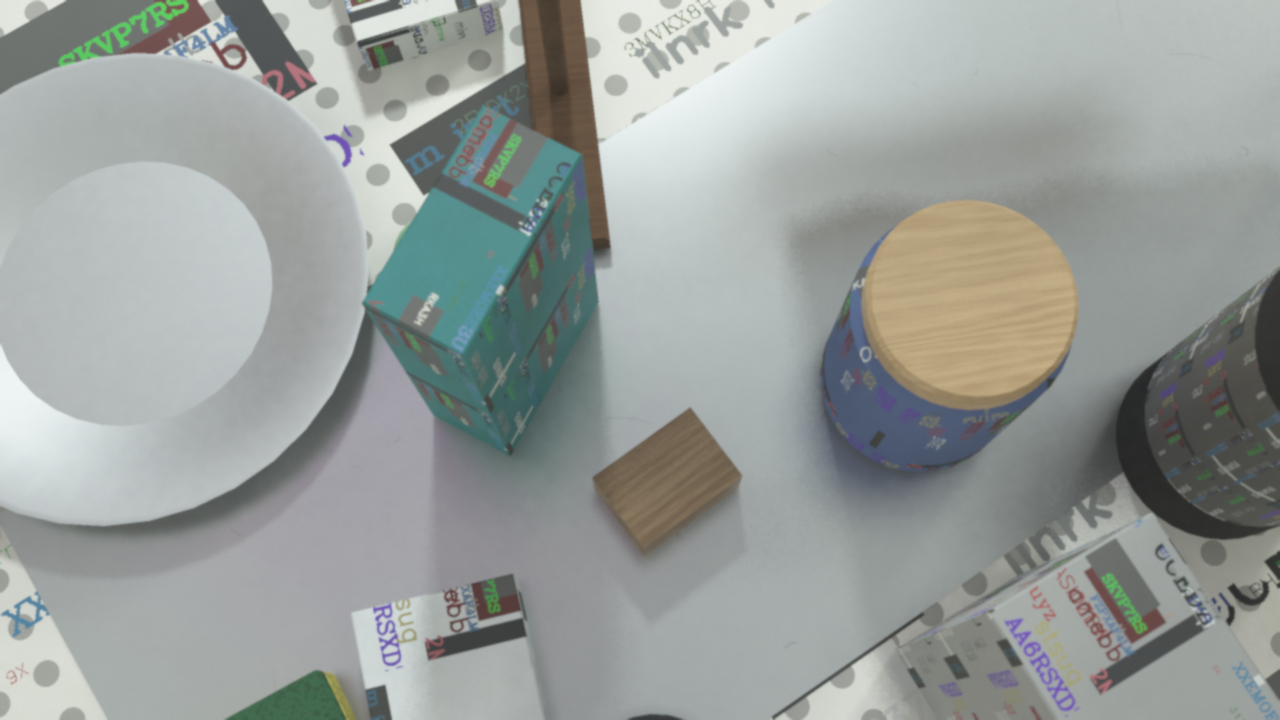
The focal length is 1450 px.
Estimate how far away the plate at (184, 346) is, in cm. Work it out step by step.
Real size ≈ 21.5 cm
Edge pixels: (184, 57), (184, 510)
Apparent size = 510 - 57 = 453 px
Depth = focal length × real size / apparent size = 1450 × 21.5 / 453 = 68.8 cm
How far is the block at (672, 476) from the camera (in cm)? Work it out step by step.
Real size ≈ 5.4 cm
Edge pixels: (616, 518), (717, 444)
Apparent size = √((717 - 616)² + (518 - 444)²) = 125 px
Depth = focal length × real size / apparent size = 1450 × 5.4 / 125 = 62.6 cm
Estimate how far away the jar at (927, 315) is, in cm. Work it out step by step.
Real size ≈ 8.4 cm
Edge pixels: (868, 252), (1020, 414)
Apparent size = √((1020 - 868)² + (414 - 252)²) = 222 px
Depth = focal length × real size / apparent size = 1450 × 8.4 / 222 = 54.9 cm
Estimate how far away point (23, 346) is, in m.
0.66
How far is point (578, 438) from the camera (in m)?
0.65
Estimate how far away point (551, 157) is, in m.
0.50
